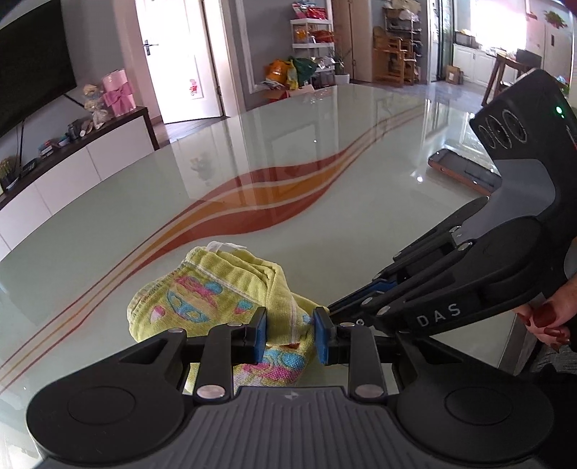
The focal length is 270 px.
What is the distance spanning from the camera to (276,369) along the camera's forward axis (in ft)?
0.459

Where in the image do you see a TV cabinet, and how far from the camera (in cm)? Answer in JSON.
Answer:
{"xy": [72, 159], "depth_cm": 100.9}

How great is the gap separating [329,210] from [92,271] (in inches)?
10.78

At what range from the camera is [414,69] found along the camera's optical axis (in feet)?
8.408

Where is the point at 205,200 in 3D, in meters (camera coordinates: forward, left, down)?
(0.310, 0.102, -0.063)

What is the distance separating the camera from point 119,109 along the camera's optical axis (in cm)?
117.0

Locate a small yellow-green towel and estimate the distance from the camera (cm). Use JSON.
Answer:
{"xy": [216, 292], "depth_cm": 16.5}

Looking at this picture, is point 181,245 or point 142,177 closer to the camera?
point 181,245

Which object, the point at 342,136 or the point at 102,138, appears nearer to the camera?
the point at 342,136

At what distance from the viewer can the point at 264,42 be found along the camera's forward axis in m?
1.667

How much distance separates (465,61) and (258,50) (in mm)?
3830

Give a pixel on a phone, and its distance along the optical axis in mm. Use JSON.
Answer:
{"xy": [465, 170], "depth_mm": 301}

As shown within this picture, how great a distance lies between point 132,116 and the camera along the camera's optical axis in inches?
45.07

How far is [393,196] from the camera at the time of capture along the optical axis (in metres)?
0.280

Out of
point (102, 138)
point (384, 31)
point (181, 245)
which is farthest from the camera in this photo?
point (384, 31)

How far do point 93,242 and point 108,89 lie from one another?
1.452 metres

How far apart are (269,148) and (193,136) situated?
0.207 meters

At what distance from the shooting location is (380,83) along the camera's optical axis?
264.7cm

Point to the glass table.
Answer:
(324, 188)

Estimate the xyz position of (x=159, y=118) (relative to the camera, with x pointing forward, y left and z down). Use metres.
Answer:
(2.234, 1.314, -1.342)

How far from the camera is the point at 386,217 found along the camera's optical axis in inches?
10.12
